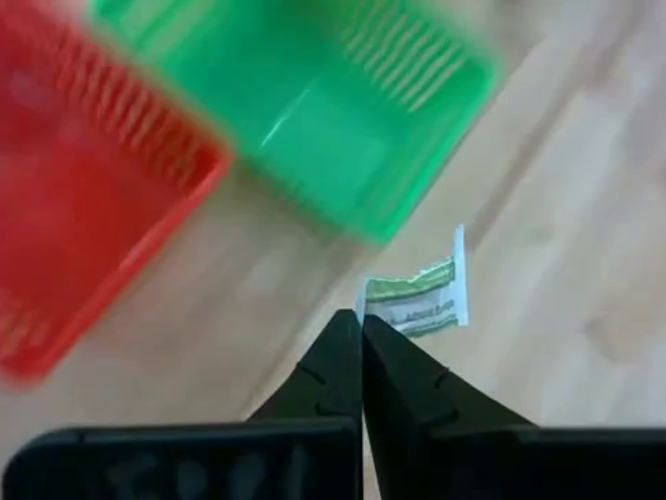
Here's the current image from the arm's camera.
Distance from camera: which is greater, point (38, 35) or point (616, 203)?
point (616, 203)
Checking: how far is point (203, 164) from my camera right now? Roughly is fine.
192 mm
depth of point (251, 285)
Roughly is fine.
226 mm
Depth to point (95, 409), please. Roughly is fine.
198 mm
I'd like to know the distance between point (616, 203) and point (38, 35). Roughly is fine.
341 mm
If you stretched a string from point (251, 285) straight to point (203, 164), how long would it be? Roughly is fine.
66 mm
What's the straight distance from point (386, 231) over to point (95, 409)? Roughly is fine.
152 mm
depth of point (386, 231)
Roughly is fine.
190 mm
